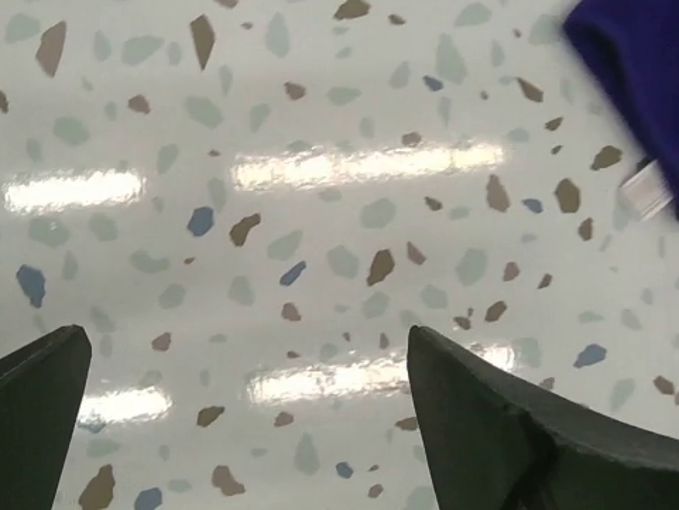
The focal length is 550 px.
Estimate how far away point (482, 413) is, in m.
0.097
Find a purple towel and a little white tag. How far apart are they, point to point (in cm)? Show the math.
Purple towel: at (644, 30), depth ≈ 29.3 cm
Little white tag: at (644, 191), depth ≈ 30.0 cm
Difference in the image plane ≈ 8.6 cm
Depth difference = 30.0 − 29.3 = 0.7 cm
Total distance = √(difference in the image plane² + depth difference²) = √(8.6² + 0.7²) = 8.6 cm
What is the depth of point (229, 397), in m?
0.281
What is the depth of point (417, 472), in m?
0.292
